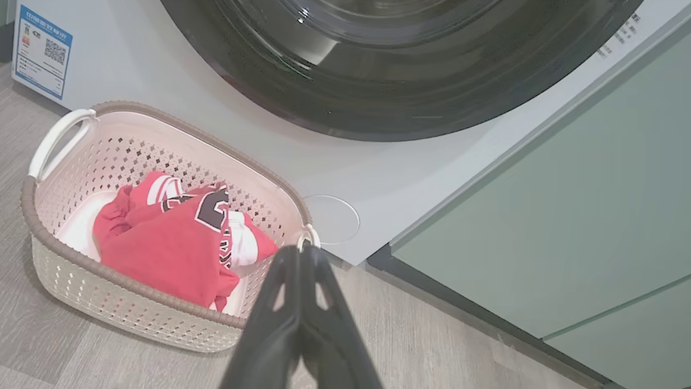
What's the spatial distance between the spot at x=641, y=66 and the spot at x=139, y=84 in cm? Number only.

60.8

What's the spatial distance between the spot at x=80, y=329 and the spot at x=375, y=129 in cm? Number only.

41.5

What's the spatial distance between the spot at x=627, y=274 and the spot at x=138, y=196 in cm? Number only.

79.4

